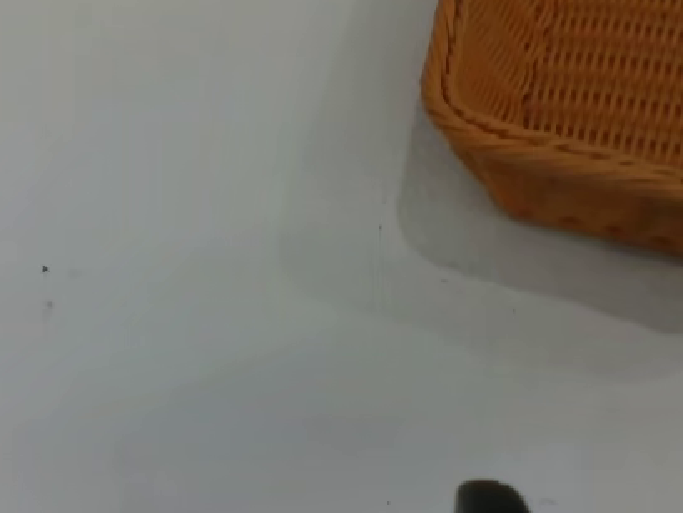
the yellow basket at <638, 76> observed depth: 52.1 cm
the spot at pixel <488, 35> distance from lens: 47.2 cm
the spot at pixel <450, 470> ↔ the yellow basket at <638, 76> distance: 22.5 cm
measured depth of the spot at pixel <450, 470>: 43.3 cm
